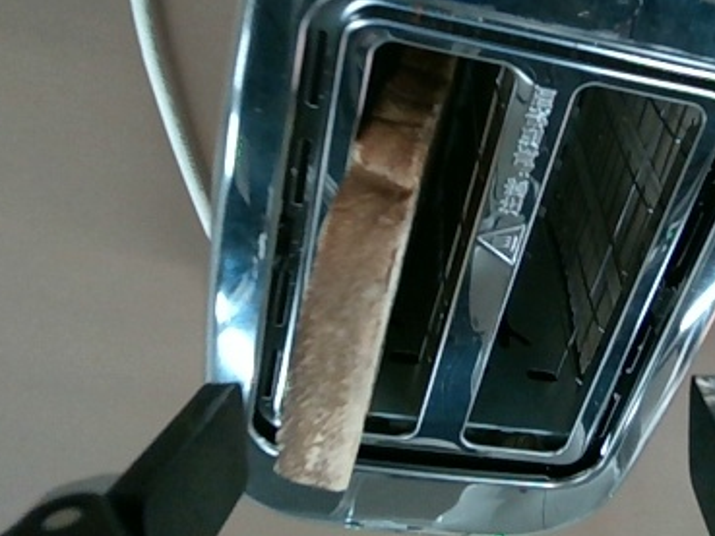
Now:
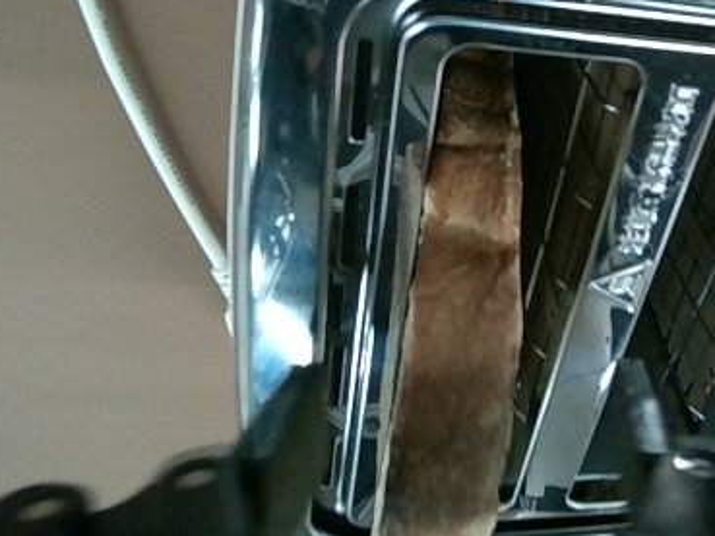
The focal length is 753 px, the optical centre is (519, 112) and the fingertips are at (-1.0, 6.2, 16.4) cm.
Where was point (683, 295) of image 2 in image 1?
[581, 277]
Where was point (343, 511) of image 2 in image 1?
[275, 419]
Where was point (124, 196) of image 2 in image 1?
[145, 178]
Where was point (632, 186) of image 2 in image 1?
[509, 161]
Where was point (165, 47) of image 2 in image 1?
[196, 54]
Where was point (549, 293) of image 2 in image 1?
[456, 249]
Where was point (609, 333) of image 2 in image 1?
[494, 285]
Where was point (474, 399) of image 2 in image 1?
[360, 279]
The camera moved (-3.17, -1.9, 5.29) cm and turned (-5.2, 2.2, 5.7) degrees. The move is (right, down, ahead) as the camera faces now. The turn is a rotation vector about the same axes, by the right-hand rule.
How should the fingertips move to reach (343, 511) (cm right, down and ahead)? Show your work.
Match in image 1: (275, 419)
Lens distortion: small
With the camera's turn undone = (275, 419) rotated by (5.2, -2.2, -5.7) degrees = (279, 369)
Parallax in y = 369 - 511 = -142 px
Pixels from centre = 369 - 112 = 257 px
Depth = (focal length * move down - pixels from centre * move ahead) / parallax = (753 * (-1.9) - 257 * 5.29) / (-142) = (-1430.7 - 1359.53) / (-142) = -2790.23 / (-142) = 19.6 cm
Right of the camera = (x - centre x) * depth / focal length = (343 - 519) * 19.6 / 753 = -4.6 cm
Down from the camera = (y - centre y) * depth / focal length = (511 - 112) * 19.6 / 753 = 10.4 cm
From the fingertips = (right, down, depth) - fingertips = (-4.6, 10.4, 19.6) - (-1.0, 6.2, 16.4) = (-3.6, 4.2, 3.2) cm
If I closed now, would that point be between the fingertips? no
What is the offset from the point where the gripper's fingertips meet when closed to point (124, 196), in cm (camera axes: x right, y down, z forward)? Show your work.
Match in image 1: (145, 178)
Lens distortion: small
With the camera's turn undone = (145, 178) rotated by (5.2, -2.2, -5.7) degrees = (116, 149)
Parallax in y = 149 - 196 = -47 px
Pixels from centre = 149 - 112 = 37 px
Depth = (focal length * move down - pixels from centre * move ahead) / parallax = (753 * (-1.9) - 37 * 5.29) / (-47) = (-1430.7 - 195.73) / (-47) = -1626.43 / (-47) = 34.6 cm
Right of the camera ≈ -18.3 cm
Down from the camera ≈ 3.9 cm
From the fingertips = (right, down, depth) - fingertips = (-18.3, 3.9, 34.6) - (-1.0, 6.2, 16.4) = (-17.3, -2.3, 18.2) cm
If I closed now, would that point be between the fingertips? no
